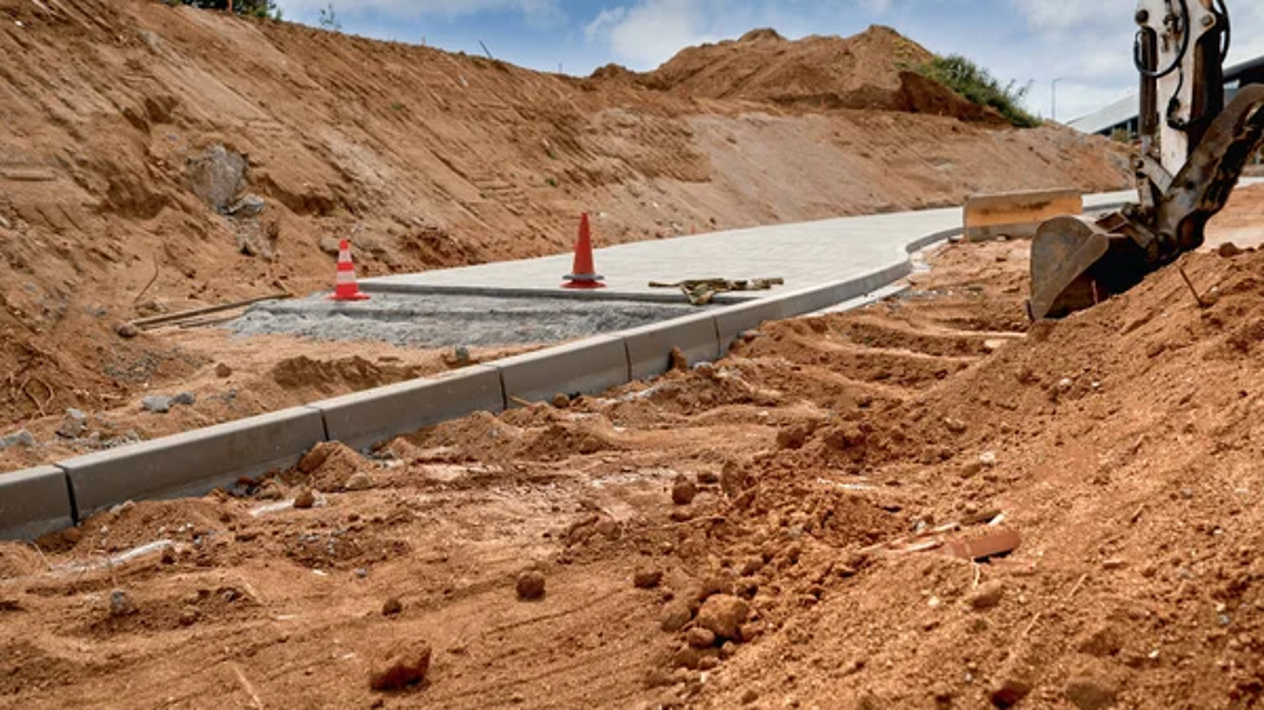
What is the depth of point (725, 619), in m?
3.289
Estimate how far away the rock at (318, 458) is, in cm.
552.3
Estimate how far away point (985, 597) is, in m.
2.895
